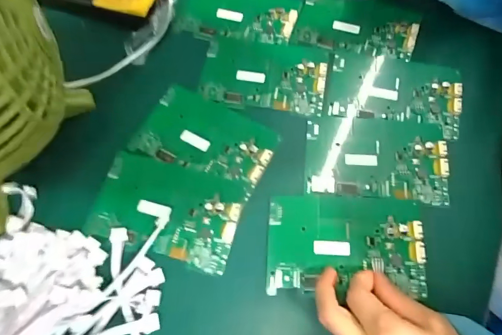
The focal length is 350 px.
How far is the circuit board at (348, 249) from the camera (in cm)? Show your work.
Edge pixels: (267, 246), (426, 250)
Real size ≈ 13.7 cm
Size in pixels = √((426 - 267)² + (250 - 246)²) = 159 px
Depth = focal length · real size / size in pixels = 350 · 13.7 / 159 = 30.2 cm
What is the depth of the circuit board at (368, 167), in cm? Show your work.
Edge pixels: (305, 155), (449, 167)
Real size ≈ 13.7 cm
Size in pixels = √((449 - 305)² + (167 - 155)²) = 144 px
Depth = focal length · real size / size in pixels = 350 · 13.7 / 144 = 33.3 cm
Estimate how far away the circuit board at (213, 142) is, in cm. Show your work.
Edge pixels: (148, 116), (265, 169)
Real size ≈ 12.6 cm
Size in pixels = √((265 - 148)² + (169 - 116)²) = 128 px
Depth = focal length · real size / size in pixels = 350 · 12.6 / 128 = 34.5 cm
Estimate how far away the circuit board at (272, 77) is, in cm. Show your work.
Edge pixels: (202, 67), (326, 84)
Real size ≈ 13.2 cm
Size in pixels = √((326 - 202)² + (84 - 67)²) = 125 px
Depth = focal length · real size / size in pixels = 350 · 13.2 / 125 = 37.0 cm
